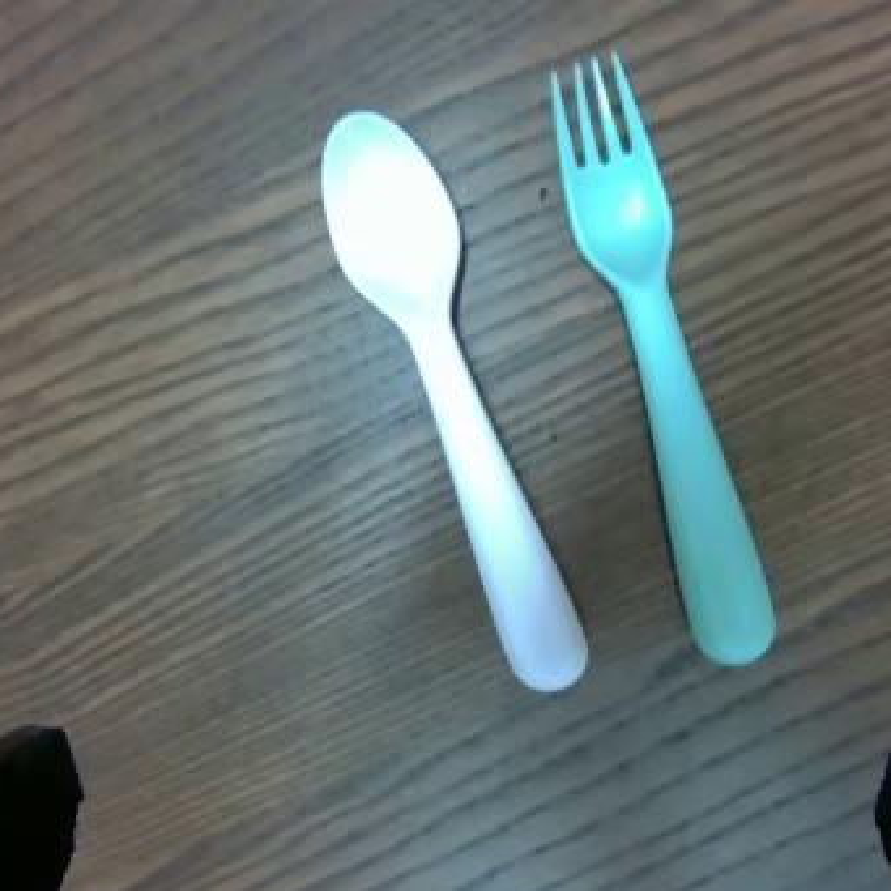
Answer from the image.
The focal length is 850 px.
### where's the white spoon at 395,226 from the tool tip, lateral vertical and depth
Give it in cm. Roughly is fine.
I'd say 2 cm to the left, 4 cm up and 15 cm forward.

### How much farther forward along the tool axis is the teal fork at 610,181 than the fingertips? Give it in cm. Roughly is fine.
I'd say 16 cm.

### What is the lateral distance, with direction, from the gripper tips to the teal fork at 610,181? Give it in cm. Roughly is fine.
That's 4 cm to the right.

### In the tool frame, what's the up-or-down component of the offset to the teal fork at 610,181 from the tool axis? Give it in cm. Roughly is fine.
Target offset 5 cm up.

